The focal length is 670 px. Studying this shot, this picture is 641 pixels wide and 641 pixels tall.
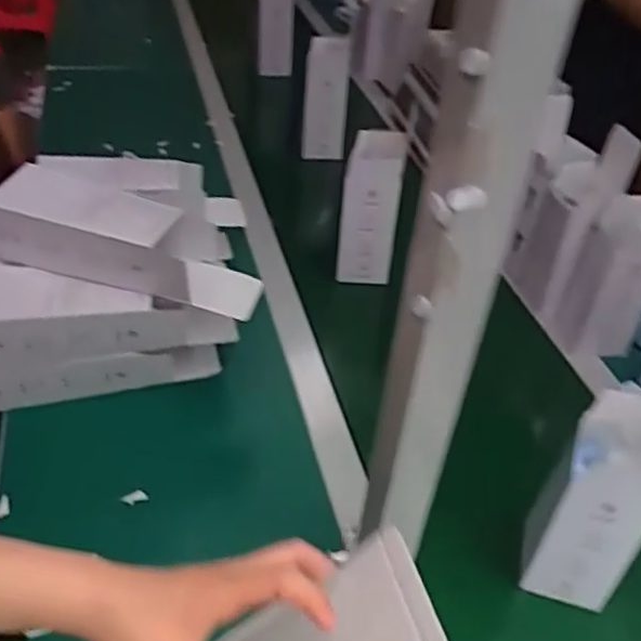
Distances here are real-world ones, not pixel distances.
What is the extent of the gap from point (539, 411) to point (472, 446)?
10.5 cm

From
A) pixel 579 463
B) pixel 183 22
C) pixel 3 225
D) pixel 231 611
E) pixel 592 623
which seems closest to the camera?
pixel 231 611

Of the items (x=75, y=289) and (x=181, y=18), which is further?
(x=181, y=18)

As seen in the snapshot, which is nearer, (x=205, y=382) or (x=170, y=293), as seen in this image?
(x=170, y=293)

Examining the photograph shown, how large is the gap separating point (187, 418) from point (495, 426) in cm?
43.9

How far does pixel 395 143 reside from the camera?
809mm

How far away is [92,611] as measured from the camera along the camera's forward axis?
0.369m

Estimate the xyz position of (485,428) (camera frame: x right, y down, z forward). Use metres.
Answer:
(0.232, 0.150, 0.925)

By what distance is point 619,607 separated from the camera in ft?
2.456

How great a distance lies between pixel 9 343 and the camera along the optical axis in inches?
25.14

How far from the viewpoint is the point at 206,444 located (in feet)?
2.227

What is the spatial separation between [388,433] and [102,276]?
344mm

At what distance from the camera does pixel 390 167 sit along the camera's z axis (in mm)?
797

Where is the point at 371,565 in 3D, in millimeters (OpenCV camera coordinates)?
(28, 133, 366)

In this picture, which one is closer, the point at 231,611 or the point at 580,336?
the point at 231,611

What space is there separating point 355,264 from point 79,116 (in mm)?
747

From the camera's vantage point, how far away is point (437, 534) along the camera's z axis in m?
0.858

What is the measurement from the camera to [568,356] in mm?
829

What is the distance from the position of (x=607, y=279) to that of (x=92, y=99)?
1031 millimetres

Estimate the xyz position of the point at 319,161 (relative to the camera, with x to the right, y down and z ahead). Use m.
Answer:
(0.000, -0.283, 1.178)

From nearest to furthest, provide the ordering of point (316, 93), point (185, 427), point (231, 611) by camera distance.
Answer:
point (231, 611) → point (185, 427) → point (316, 93)

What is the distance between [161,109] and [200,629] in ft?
3.694

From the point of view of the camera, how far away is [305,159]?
1197mm
